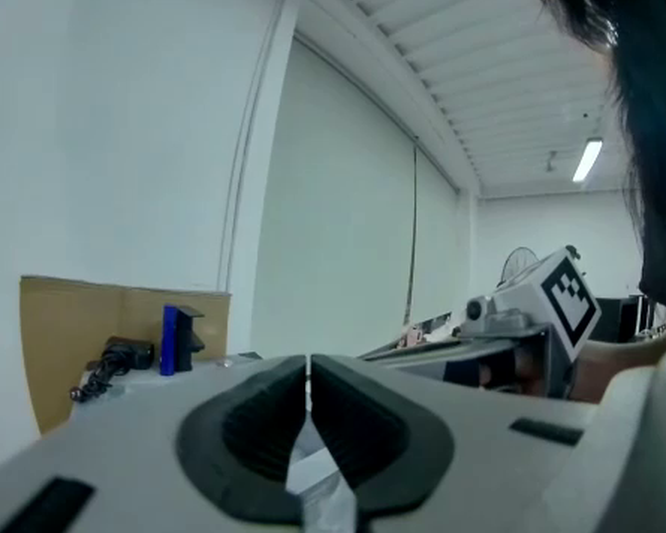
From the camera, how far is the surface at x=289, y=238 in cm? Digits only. 109
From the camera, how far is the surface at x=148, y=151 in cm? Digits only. 48
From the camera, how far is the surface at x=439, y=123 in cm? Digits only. 208
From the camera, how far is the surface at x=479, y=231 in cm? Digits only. 362
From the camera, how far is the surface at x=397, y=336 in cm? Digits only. 202
